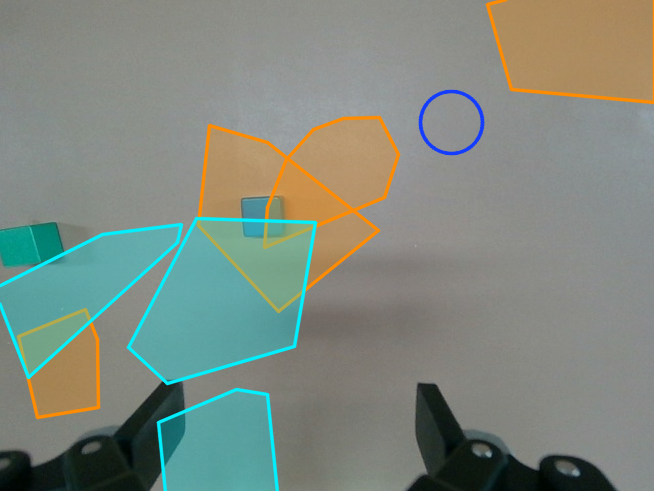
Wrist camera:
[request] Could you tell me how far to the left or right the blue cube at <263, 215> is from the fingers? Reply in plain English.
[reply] It comes to 70 millimetres left.
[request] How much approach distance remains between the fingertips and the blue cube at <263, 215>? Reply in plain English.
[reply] Approx. 348 millimetres.
